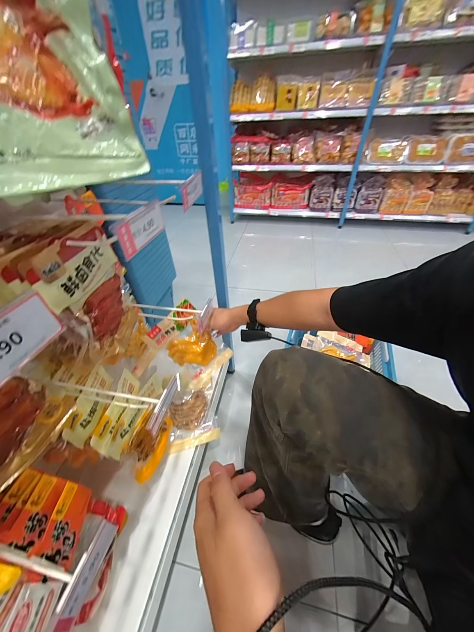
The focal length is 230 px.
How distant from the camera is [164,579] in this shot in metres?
0.489

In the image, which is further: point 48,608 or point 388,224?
point 388,224

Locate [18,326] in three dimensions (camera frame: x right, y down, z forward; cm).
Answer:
(-15.5, 0.8, 16.5)

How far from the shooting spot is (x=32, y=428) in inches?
12.72

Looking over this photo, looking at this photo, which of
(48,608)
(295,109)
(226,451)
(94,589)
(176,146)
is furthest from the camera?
(176,146)

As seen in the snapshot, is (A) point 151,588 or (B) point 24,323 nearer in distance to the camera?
(B) point 24,323

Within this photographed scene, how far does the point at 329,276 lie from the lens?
7.581ft

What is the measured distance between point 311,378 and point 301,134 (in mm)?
2199

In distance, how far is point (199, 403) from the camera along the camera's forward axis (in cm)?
72.8

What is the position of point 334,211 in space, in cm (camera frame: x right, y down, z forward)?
(83.2, -89.2, 202.4)

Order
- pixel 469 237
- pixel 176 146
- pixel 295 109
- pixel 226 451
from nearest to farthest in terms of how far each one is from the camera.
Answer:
1. pixel 226 451
2. pixel 295 109
3. pixel 469 237
4. pixel 176 146

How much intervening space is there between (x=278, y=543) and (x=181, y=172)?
2.810m

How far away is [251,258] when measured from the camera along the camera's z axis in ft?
7.489

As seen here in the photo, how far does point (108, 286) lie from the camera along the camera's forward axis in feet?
1.335

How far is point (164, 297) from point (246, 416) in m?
0.632

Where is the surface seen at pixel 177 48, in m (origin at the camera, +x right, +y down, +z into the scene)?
(-0.486, -2.181, 1.932)

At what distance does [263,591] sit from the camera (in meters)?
0.156

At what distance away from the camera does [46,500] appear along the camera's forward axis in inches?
13.97

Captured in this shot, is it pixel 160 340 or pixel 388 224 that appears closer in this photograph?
pixel 160 340

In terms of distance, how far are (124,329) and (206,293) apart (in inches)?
38.25

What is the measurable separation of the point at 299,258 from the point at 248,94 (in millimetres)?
1297

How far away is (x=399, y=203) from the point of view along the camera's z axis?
6.290 ft

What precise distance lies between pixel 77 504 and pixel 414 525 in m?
0.499
